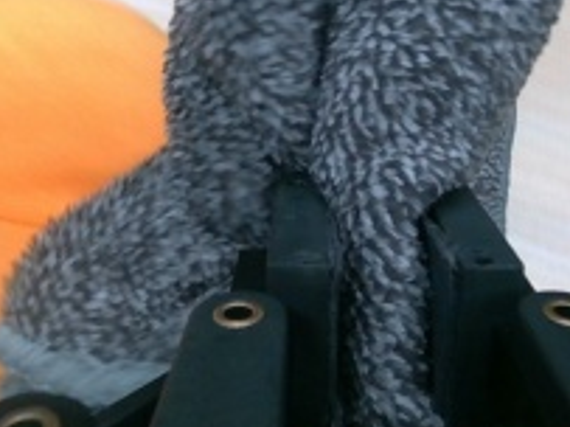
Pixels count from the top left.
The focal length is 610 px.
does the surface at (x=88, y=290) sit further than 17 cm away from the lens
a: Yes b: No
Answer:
b
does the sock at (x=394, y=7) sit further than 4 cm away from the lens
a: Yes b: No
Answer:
a
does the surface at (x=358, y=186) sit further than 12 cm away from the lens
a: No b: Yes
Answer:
a
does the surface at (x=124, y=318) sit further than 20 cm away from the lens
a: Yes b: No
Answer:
b
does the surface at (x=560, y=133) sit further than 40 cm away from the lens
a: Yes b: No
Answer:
b
